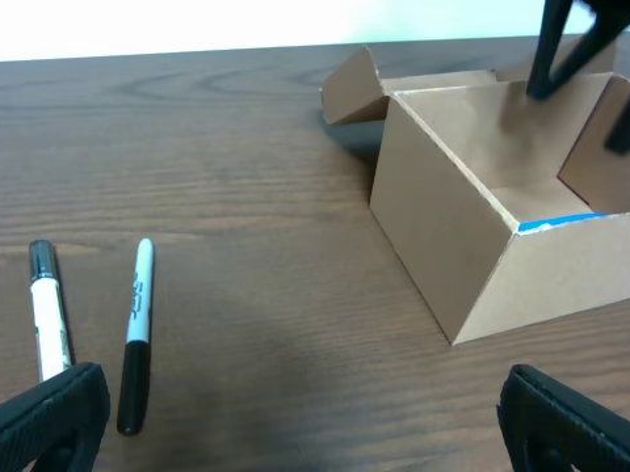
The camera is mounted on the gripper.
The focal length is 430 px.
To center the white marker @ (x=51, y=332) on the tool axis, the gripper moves 140 mm to the left and 82 mm down.
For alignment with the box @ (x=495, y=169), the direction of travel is right.
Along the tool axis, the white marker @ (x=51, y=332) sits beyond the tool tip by 120 mm.
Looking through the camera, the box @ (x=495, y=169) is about 371 mm away.
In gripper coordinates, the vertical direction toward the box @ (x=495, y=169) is down.
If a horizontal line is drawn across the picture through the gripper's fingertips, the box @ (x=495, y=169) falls above it.
